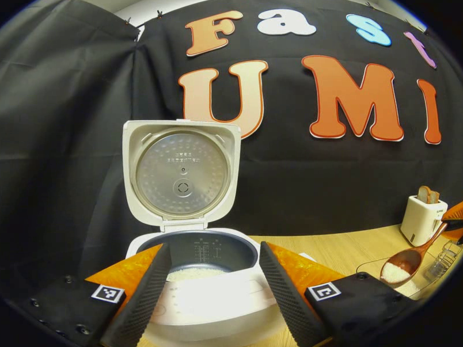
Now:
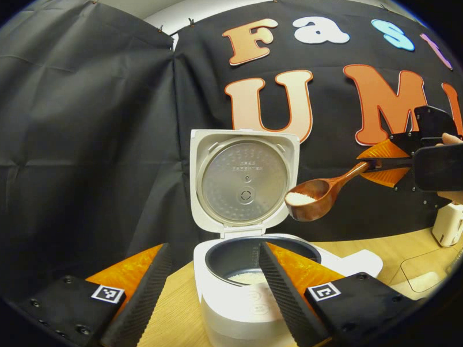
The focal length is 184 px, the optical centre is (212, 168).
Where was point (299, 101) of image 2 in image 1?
[251, 92]
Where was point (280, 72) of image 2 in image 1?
[235, 62]
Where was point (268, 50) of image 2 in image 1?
[226, 41]
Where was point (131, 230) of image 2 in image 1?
[85, 224]
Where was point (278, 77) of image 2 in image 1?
[232, 68]
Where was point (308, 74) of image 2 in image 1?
[263, 64]
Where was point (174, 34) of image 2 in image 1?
[141, 26]
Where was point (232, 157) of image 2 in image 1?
[167, 148]
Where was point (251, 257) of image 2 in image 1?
[194, 252]
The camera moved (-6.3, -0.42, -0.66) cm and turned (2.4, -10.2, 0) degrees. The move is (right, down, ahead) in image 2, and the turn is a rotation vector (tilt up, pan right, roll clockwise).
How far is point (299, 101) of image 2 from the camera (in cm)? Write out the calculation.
Same point in image 1: (251, 92)
Lens distortion: too large to triangulate
Estimated depth ≈ 48.4 cm
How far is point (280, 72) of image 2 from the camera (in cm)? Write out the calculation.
Same point in image 1: (235, 62)
Lens distortion: too large to triangulate
Estimated depth ≈ 51.7 cm
